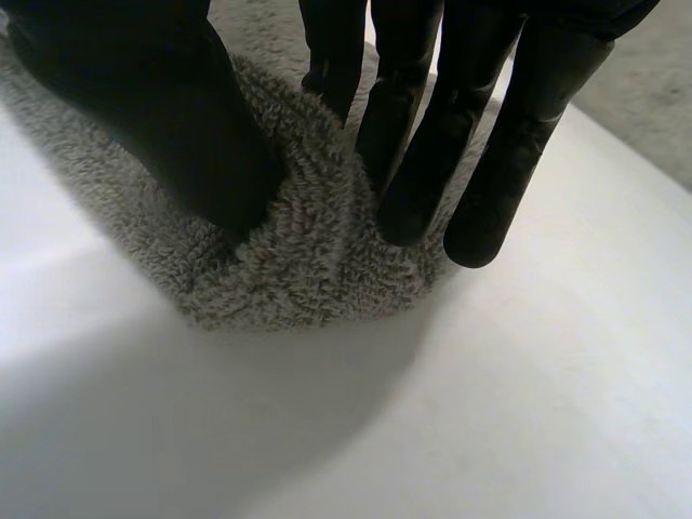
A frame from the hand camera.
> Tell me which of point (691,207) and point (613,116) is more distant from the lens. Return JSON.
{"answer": "point (613,116)"}
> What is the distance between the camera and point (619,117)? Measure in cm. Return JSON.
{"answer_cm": 57.3}
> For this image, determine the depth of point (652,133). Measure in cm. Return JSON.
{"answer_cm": 55.4}
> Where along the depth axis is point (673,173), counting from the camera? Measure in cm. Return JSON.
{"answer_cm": 55.1}
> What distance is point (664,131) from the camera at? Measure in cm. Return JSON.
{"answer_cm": 54.5}
